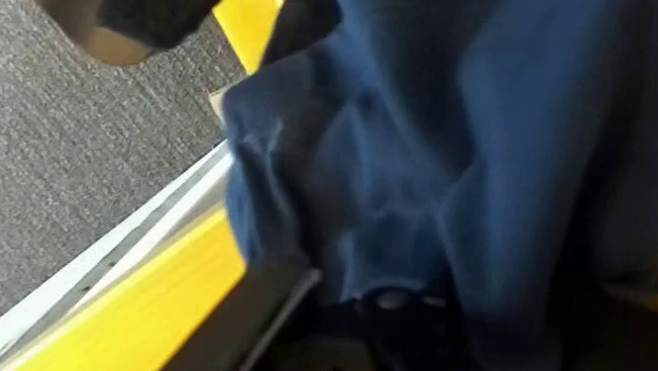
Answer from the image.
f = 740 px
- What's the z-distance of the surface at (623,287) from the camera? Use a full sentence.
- Relative to the camera, the surface at (623,287) sits at a depth of 12.9 cm.
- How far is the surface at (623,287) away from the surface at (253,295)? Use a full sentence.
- The vector from the surface at (623,287) to the surface at (253,295) has a length of 6.5 cm.
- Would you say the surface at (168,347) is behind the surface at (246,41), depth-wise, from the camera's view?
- No
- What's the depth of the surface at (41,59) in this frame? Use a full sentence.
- Judging by eye, the surface at (41,59) is 110.2 cm from the camera.
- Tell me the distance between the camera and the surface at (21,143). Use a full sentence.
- From the viewpoint of this photo, the surface at (21,143) is 115.4 cm away.
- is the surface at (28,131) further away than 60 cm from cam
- Yes
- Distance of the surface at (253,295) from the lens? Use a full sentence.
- The surface at (253,295) appears at a camera distance of 12.4 cm.
